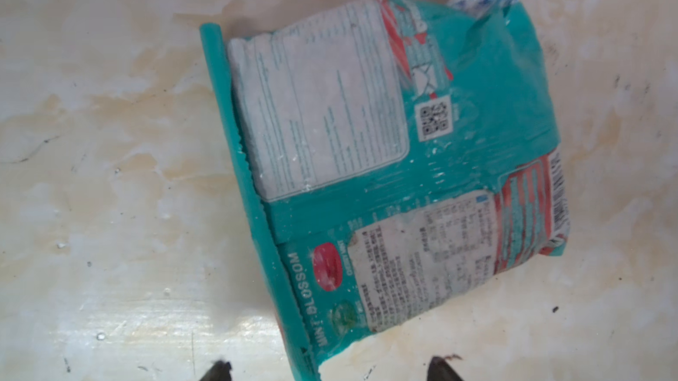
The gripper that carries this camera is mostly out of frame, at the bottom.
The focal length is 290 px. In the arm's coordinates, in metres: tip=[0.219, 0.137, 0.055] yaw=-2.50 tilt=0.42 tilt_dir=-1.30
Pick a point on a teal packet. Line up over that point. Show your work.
Teal packet: at (387, 109)
Where the gripper would land: (308, 311)
Offset right in the image ≈ 0.024 m
Offset up in the image ≈ 0.083 m
Image right, in the arm's axes = (cos(yaw), sin(yaw)) = (cos(-2.50), sin(-2.50)) = (-0.801, -0.598)
Image up, in the arm's axes = (-sin(yaw), cos(yaw)) = (0.598, -0.801)
Move = offset right * image right + offset up * image up = 0.024 * (-0.801, -0.598) + 0.083 * (0.598, -0.801) = (0.030, -0.081) m
Goal = tip + move = (0.219, 0.137) + (0.030, -0.081) = (0.249, 0.056) m
Distance to move = sqrt(0.030^2 + (-0.081)^2) = 0.086 m
Already lined up (within 0.02 m)? 0.086 >= 0.02, so no
